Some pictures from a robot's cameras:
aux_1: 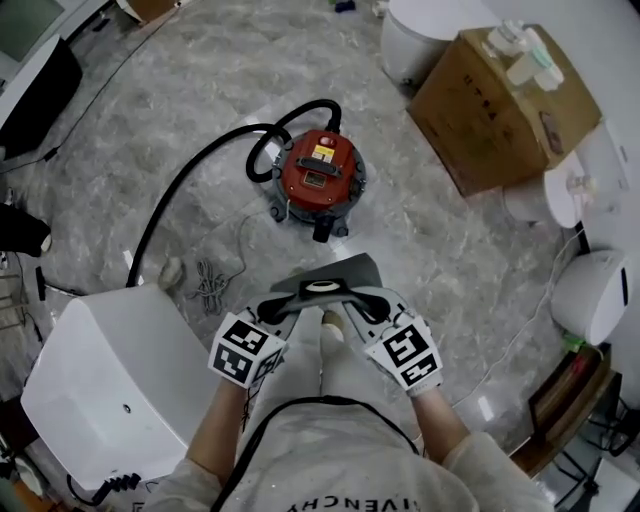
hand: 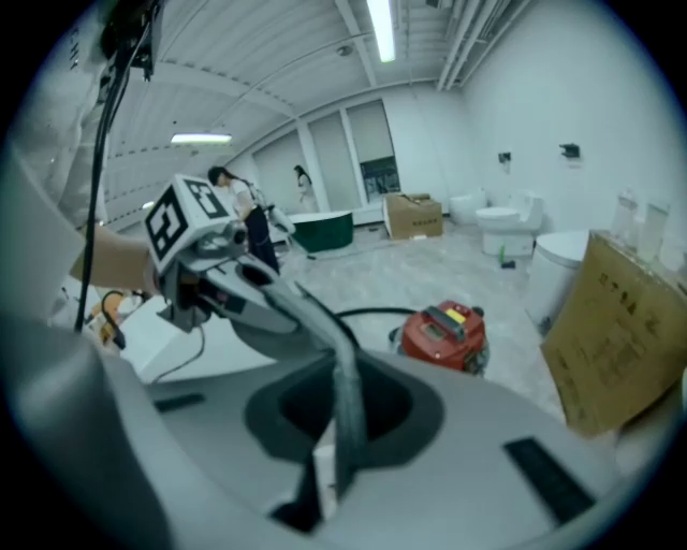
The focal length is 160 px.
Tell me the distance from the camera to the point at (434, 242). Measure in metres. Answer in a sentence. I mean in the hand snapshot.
The estimated depth of the point at (434, 242) from the camera is 2.00 metres.
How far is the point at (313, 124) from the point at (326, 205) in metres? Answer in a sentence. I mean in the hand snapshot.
The direct distance between the point at (313, 124) and the point at (326, 205) works out to 1.95 metres.
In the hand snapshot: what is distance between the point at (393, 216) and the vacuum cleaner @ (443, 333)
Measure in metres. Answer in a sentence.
Going straight from the point at (393, 216) to the vacuum cleaner @ (443, 333) covers 2.10 metres.
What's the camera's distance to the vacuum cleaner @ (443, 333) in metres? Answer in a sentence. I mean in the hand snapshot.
The vacuum cleaner @ (443, 333) lies at roughly 0.39 metres from the camera.
